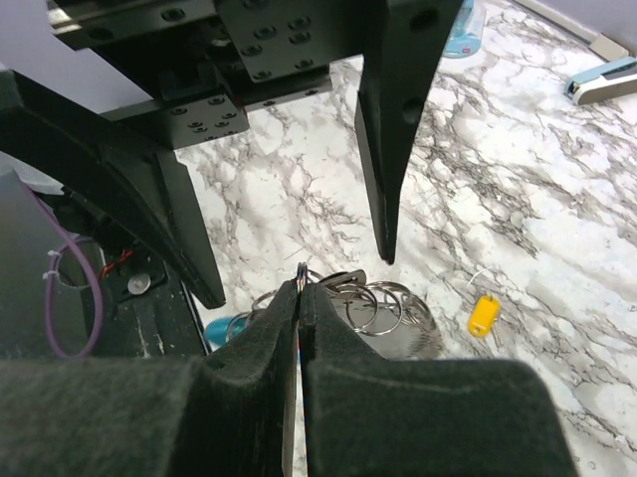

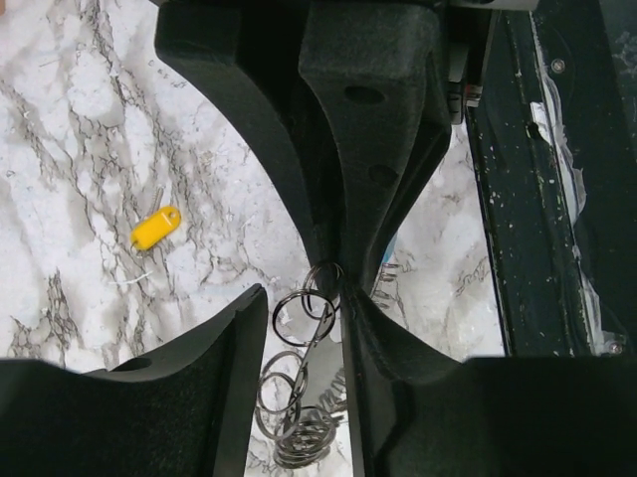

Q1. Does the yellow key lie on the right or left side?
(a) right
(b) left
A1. b

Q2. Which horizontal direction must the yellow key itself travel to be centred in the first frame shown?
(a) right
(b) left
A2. b

